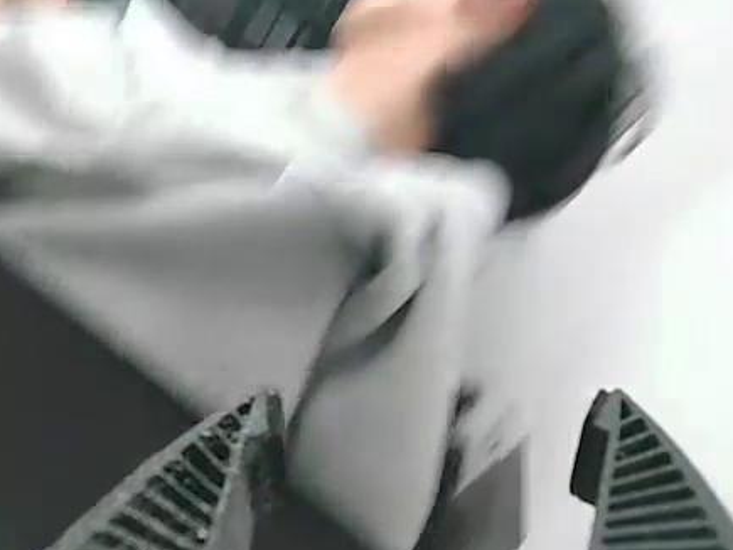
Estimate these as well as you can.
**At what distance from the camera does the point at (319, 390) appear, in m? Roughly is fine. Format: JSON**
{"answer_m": 0.48}

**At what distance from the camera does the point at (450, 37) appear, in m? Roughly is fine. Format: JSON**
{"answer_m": 0.57}

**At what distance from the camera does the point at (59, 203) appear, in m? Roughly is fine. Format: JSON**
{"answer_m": 0.46}

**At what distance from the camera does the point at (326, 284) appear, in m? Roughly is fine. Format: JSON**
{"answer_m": 0.45}

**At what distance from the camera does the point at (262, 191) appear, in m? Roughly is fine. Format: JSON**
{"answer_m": 0.44}

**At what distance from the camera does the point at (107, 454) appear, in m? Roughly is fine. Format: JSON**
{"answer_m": 0.38}

